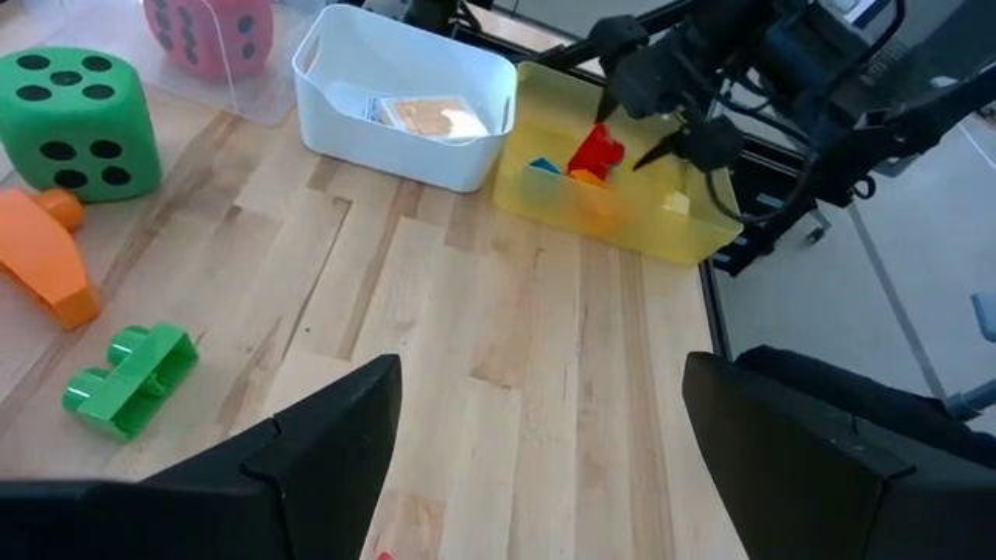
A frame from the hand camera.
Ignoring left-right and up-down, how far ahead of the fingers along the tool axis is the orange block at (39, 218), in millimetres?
About 217 millimetres
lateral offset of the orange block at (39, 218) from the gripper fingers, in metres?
0.308 metres left
